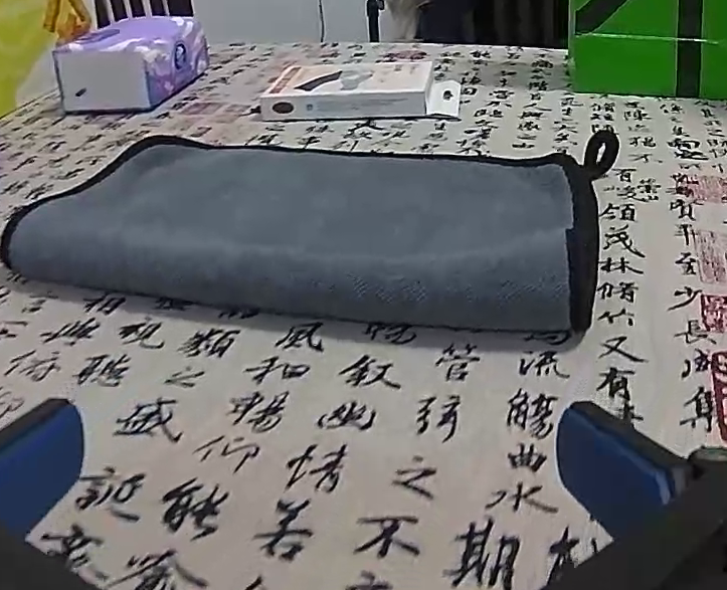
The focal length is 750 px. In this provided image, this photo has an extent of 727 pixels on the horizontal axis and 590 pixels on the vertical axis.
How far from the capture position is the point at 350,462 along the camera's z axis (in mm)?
249

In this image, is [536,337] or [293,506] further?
[536,337]

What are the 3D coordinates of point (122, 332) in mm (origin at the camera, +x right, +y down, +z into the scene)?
(-108, 18, 323)

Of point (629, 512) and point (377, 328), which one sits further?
point (377, 328)

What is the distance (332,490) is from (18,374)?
15.3cm

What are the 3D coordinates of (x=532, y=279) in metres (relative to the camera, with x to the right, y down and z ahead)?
(0.067, -0.005, 0.290)

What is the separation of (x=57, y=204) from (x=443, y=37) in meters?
1.197

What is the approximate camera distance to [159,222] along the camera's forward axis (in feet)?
1.210

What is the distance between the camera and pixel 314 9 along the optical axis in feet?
5.952

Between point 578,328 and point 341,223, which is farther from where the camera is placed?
point 341,223

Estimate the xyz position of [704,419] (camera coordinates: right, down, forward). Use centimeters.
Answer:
(12.4, 4.7, 25.1)

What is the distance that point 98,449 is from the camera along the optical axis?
25.8cm

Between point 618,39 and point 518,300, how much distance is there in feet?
1.275

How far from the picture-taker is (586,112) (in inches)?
22.07

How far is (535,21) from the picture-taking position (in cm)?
137.8

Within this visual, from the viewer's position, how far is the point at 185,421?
27.0 centimetres

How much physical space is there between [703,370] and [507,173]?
19.2 cm

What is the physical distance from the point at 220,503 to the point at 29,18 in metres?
0.624

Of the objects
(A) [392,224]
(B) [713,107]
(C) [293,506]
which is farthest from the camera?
(B) [713,107]

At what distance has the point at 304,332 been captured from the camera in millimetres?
317

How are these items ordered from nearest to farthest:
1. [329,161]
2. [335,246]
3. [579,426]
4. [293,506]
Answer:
[579,426], [293,506], [335,246], [329,161]

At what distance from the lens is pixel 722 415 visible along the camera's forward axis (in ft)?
0.827

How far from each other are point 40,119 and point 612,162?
1.640 feet
